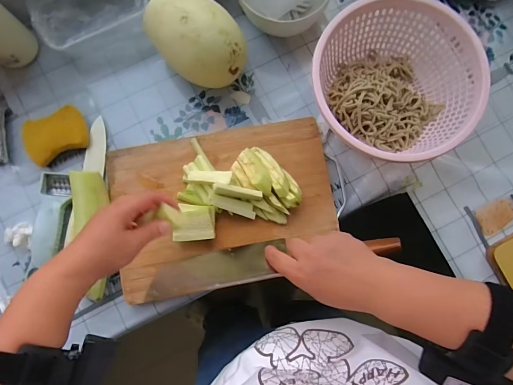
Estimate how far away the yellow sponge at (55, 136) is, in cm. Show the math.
Endpoints: (25, 149), (87, 124)
Physical size ≈ 10.5 cm
Size in the image = sqrt((87 - 25)^2 + (149 - 124)^2) = 67 px
Focal length ≈ 310 px
Depth = focal length * physical size / size in the image = 310 * 10.5 / 67 = 48.6 cm
